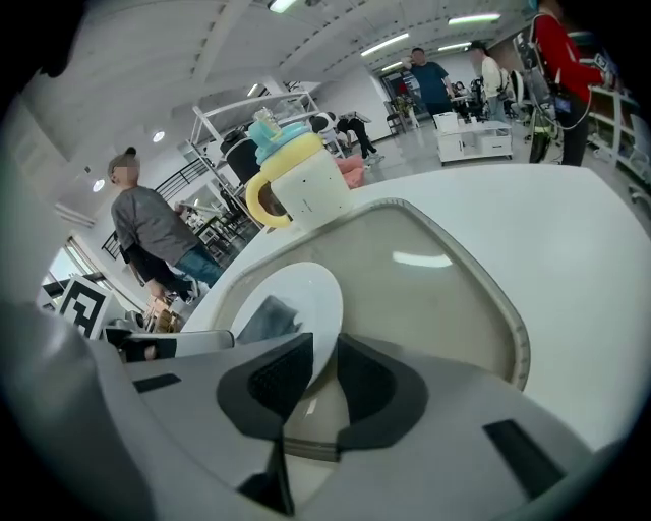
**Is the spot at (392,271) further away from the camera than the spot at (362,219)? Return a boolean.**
False

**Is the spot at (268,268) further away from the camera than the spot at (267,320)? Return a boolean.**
True

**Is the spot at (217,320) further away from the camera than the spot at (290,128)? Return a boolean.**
True

